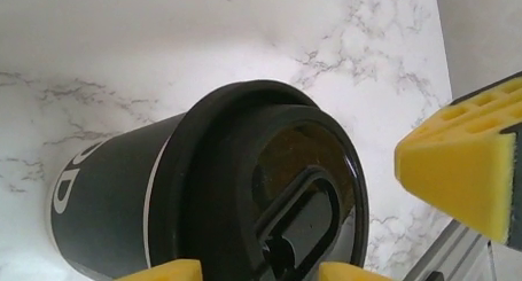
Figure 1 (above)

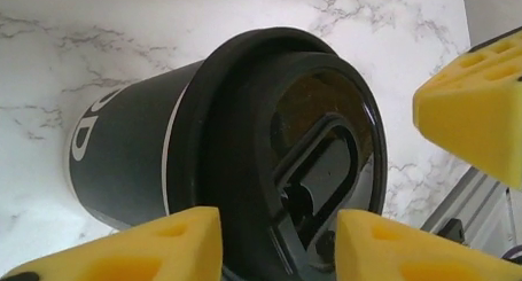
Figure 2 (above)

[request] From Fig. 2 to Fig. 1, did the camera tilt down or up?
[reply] up
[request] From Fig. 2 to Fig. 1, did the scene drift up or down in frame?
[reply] down
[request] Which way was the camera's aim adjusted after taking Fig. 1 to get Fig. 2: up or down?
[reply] down
